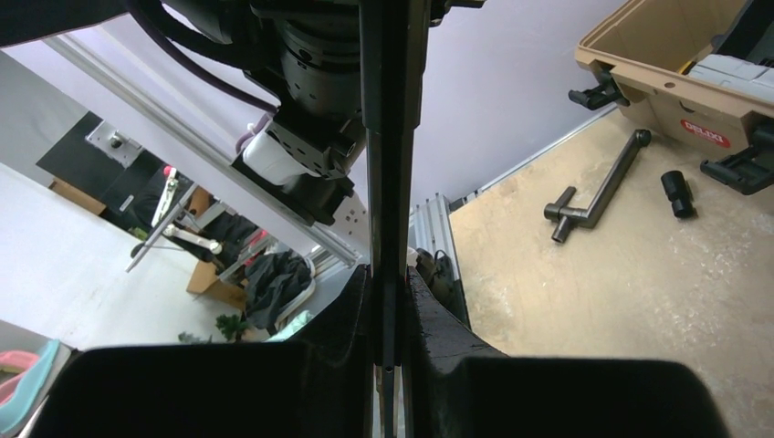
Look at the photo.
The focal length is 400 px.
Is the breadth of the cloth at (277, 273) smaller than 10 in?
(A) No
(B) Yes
B

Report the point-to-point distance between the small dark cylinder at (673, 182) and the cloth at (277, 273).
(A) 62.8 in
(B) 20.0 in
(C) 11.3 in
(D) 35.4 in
D

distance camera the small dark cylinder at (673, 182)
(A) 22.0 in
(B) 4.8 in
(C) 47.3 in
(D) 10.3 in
A

